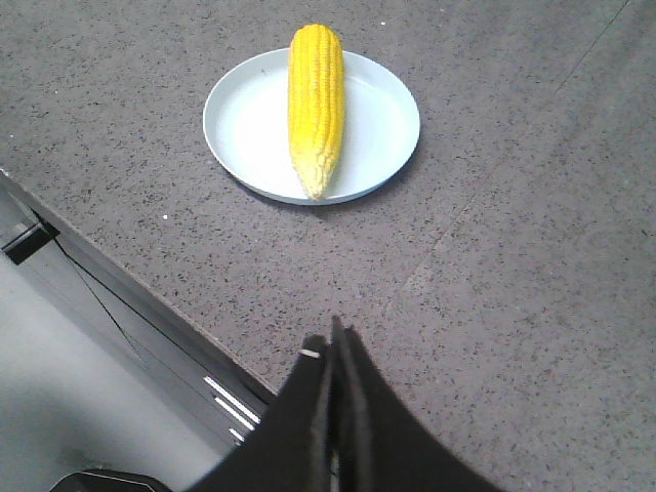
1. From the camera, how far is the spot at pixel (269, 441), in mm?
I'd estimate 73 mm.
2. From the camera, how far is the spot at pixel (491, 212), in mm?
I'd estimate 405 mm.
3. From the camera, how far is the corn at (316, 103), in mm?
I'd estimate 396 mm.
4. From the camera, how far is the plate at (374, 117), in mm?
I'd estimate 455 mm.
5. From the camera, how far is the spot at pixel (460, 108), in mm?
I'd estimate 473 mm.
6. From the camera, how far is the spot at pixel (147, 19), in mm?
I'd estimate 529 mm.
